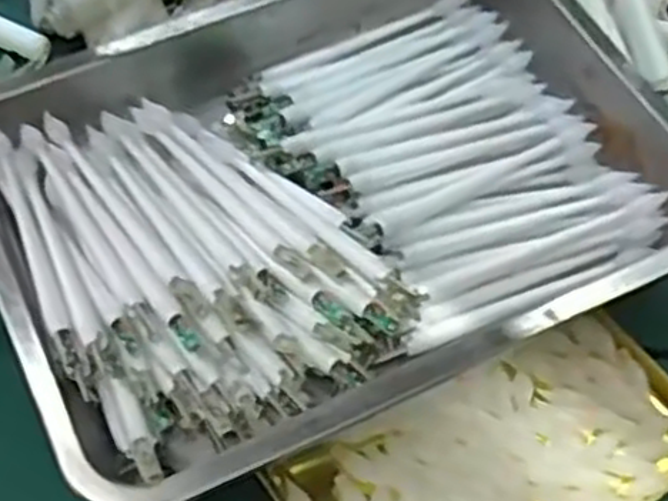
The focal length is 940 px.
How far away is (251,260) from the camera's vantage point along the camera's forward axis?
0.469 m

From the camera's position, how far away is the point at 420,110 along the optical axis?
54.7cm

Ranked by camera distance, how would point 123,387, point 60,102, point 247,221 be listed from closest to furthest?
point 123,387, point 247,221, point 60,102

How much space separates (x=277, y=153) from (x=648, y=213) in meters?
0.200

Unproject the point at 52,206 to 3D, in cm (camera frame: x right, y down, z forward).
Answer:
(-14.7, -2.3, 49.4)

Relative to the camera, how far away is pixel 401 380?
42.6 centimetres

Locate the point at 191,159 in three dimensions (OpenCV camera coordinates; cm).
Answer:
(-7.9, -5.0, 52.9)

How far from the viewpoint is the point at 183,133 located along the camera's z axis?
53.5 cm

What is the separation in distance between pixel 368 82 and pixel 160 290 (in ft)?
0.632

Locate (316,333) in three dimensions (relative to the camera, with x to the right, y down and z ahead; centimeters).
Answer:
(-0.9, 4.0, 45.8)

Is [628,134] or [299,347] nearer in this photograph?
[299,347]

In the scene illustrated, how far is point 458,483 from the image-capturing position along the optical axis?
451mm

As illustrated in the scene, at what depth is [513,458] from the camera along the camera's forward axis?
461 millimetres

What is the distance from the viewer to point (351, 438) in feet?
1.524

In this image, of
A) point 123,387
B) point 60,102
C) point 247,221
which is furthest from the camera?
point 60,102

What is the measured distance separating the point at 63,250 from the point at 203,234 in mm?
70

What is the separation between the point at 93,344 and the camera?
0.430 metres

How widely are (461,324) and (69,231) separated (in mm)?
204

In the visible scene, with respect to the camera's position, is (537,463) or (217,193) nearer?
(537,463)

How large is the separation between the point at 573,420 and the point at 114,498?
229mm

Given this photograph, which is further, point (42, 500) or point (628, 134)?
point (628, 134)

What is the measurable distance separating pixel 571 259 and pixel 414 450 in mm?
131

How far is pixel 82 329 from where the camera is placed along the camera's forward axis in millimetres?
436
